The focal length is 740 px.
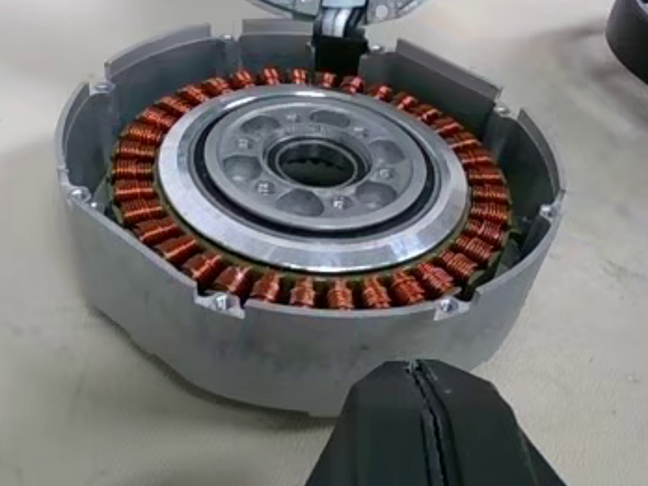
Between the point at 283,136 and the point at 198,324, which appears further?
the point at 283,136

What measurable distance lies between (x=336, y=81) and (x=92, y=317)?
66 mm

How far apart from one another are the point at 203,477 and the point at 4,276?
0.169 ft

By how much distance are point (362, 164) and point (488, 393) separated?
2.20 inches

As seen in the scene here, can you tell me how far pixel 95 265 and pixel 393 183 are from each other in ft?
0.160

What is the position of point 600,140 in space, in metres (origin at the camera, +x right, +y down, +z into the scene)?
(0.066, -0.024, 0.176)

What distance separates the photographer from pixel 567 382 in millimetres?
119

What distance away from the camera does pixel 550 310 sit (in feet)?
0.431

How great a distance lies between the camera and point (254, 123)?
0.130 m

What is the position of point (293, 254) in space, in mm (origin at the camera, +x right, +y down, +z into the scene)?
(-4, 2, 109)

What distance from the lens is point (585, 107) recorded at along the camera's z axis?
186mm

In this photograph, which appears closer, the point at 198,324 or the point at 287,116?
the point at 198,324

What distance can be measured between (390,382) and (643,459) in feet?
0.159

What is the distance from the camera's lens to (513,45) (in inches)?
8.14

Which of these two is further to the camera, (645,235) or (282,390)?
(645,235)

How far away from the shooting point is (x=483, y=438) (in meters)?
0.068

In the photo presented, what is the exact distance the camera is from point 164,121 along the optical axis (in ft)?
0.427

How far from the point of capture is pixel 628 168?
16.8 centimetres

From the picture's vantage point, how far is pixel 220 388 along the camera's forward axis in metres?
0.106

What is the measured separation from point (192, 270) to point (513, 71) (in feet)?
0.408

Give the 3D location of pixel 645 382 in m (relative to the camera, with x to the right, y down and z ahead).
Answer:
(0.054, 0.024, 0.120)
